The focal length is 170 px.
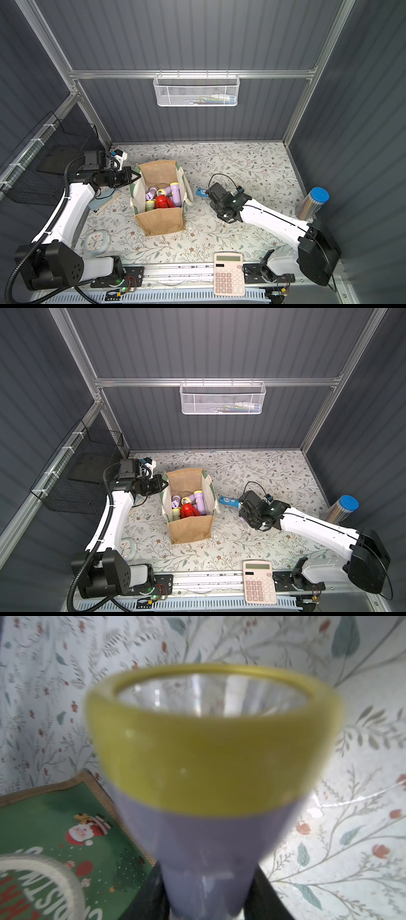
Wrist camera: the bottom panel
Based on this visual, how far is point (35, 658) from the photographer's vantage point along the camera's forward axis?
0.980 ft

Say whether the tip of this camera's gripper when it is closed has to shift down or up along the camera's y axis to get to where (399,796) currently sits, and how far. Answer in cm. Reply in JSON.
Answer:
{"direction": "up", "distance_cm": 2.9}

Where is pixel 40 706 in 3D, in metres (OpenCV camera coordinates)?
(-0.294, -0.105, 0.318)

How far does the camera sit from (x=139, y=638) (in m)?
0.199

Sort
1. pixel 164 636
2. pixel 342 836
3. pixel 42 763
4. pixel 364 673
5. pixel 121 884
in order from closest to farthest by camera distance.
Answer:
pixel 364 673, pixel 342 836, pixel 164 636, pixel 121 884, pixel 42 763

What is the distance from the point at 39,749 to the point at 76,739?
0.132 m

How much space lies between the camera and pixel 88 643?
0.234 m

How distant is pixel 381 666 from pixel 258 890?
160mm

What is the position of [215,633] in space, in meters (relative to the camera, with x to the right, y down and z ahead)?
(0.012, -0.120, 0.161)

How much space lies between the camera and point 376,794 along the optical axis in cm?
13.0

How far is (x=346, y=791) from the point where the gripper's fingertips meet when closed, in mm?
127

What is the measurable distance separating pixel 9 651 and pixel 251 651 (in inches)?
18.11

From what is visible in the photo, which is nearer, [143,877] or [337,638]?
[337,638]

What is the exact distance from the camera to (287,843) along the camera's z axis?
0.553ft

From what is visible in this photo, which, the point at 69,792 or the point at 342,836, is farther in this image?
the point at 69,792

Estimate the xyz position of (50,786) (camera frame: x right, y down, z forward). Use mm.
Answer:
(-216, 25, 252)

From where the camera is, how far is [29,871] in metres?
0.183

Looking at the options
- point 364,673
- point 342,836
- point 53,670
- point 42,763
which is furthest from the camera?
point 42,763

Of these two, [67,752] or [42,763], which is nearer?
[67,752]

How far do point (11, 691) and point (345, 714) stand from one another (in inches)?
22.05

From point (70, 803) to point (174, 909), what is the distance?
0.250 m

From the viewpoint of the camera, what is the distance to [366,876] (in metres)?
0.144

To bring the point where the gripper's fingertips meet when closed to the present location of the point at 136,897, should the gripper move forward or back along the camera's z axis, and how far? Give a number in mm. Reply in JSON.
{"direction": "back", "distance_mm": 28}

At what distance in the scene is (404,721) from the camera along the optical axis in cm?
11.5

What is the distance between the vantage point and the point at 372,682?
0.388ft

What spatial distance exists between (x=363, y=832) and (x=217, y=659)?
7.61 inches

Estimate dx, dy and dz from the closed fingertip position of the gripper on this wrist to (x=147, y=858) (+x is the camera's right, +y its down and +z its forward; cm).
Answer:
(-8.7, 7.7, 16.6)
